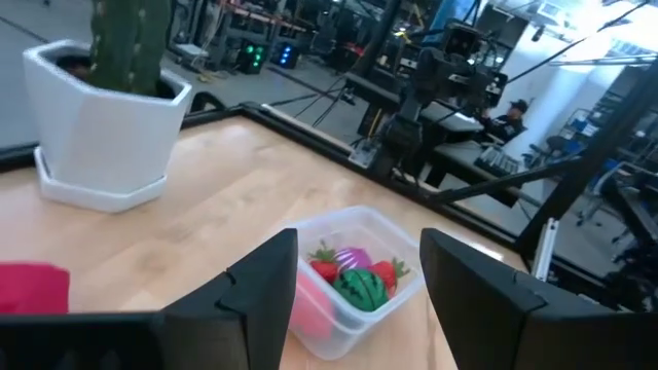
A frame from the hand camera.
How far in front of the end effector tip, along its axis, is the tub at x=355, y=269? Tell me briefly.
20.4 cm or so.
